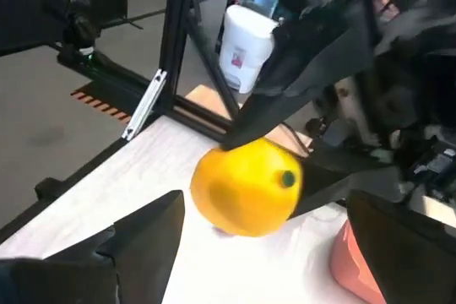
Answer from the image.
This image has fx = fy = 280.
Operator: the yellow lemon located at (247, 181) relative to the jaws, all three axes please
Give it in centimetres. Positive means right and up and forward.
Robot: [-1, +1, +0]
